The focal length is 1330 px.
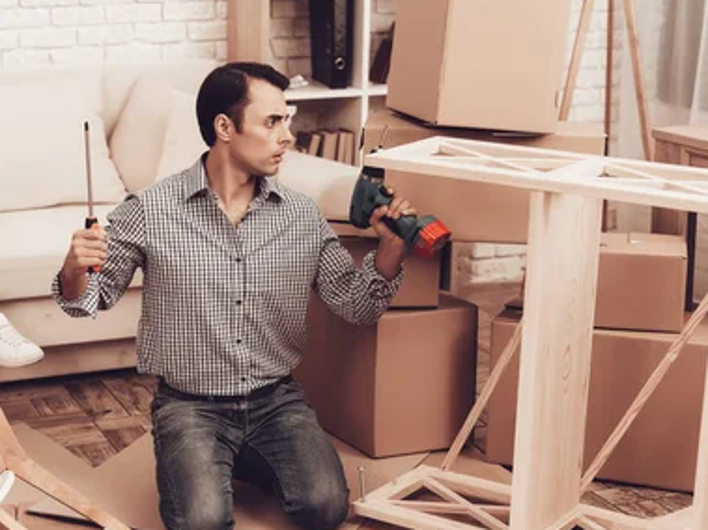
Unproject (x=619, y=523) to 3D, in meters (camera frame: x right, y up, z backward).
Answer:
(0.52, -0.51, -2.64)

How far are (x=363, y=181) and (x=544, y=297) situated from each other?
48 centimetres

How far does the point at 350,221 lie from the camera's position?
2878 mm

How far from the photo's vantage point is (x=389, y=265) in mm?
2716

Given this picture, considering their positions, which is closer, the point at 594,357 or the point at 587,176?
the point at 587,176

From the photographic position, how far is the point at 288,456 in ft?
8.69

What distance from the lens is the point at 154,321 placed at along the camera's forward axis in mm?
2693

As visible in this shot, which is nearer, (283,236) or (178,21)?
(283,236)

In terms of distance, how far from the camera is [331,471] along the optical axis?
8.63 ft

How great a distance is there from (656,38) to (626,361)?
6.23 ft

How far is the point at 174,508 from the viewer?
2528mm

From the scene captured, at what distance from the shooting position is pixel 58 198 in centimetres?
373

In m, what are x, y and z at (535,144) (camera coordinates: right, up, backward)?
(0.38, 0.25, -2.82)

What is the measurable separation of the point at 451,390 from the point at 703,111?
1.65 meters

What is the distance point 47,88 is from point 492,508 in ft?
6.21

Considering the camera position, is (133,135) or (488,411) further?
(133,135)

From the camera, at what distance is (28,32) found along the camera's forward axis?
13.3 ft

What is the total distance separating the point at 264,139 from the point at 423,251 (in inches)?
15.2

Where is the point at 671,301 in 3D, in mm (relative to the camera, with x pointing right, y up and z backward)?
(667, -77, -2841)

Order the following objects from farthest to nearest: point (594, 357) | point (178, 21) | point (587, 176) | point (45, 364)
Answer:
point (178, 21) > point (45, 364) > point (594, 357) > point (587, 176)

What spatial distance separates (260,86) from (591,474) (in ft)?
3.37

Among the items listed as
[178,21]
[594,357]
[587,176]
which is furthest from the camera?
[178,21]

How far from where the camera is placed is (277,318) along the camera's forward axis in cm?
273
